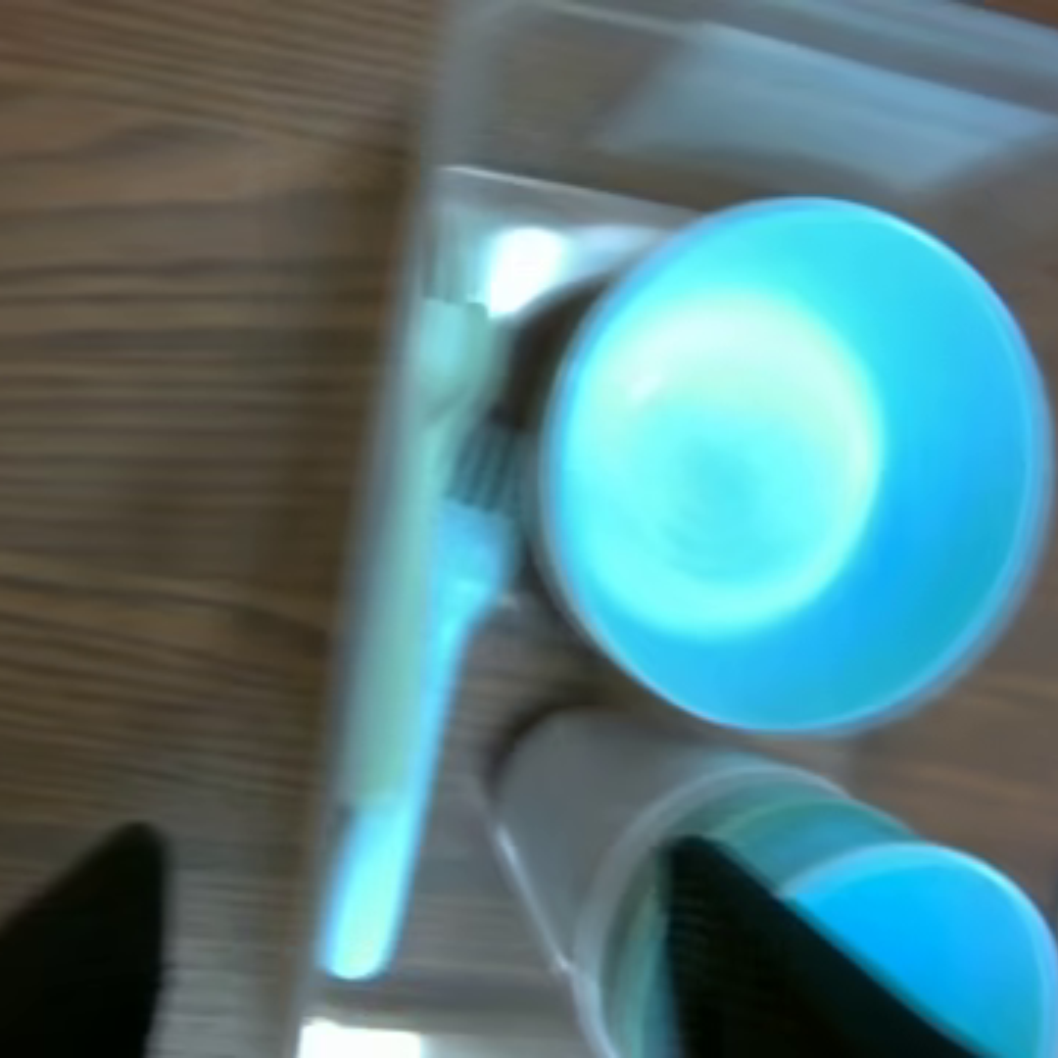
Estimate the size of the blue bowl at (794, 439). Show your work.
Actual span ≈ 12.1 cm
Edge pixels: (793, 201), (793, 733)
Span in the image = 733 - 201 = 532 px
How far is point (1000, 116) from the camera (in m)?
0.279
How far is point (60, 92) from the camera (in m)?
0.243
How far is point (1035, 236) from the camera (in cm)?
29.2
